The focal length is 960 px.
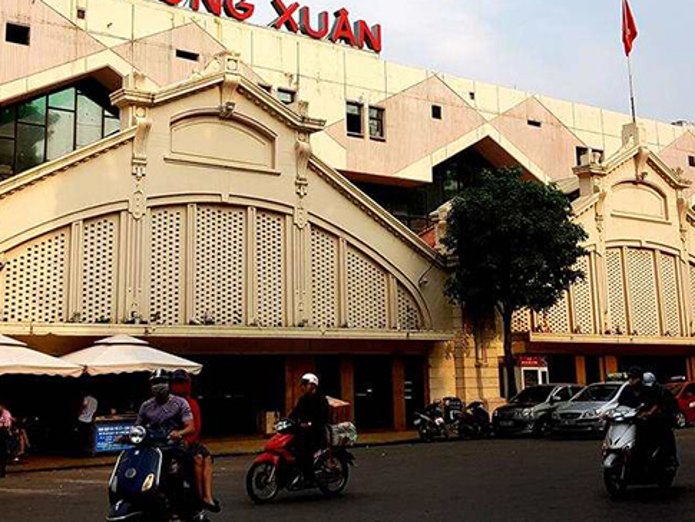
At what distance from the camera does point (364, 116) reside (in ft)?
128

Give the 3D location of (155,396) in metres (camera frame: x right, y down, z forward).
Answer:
(-2.04, 1.43, 10.28)

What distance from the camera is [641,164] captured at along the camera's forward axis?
3936 centimetres

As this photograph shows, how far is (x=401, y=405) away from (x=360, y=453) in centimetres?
973

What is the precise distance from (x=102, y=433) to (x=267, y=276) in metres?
7.39

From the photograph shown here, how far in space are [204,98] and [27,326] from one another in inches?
333

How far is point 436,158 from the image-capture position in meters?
41.0

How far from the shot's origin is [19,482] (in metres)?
17.9

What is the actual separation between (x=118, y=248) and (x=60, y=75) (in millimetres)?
8850

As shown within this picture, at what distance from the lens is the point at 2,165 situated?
3242 cm

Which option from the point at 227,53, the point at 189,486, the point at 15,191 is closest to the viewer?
the point at 189,486

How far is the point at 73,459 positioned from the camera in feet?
75.9

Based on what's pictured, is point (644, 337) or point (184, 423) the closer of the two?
point (184, 423)

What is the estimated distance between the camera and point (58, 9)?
3203 cm

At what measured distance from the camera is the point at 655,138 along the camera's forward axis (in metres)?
49.8

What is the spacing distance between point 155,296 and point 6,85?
9655 millimetres

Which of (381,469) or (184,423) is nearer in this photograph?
(184,423)

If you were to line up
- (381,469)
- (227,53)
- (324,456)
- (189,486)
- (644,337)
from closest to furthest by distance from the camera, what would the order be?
(189,486) → (324,456) → (381,469) → (227,53) → (644,337)

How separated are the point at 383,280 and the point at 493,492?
17871mm

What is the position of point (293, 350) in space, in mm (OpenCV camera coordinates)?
(-1656, 2698, 29401)

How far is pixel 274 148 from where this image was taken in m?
29.5

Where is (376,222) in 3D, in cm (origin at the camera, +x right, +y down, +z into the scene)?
(94, -125, 3153)

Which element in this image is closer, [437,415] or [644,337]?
[437,415]
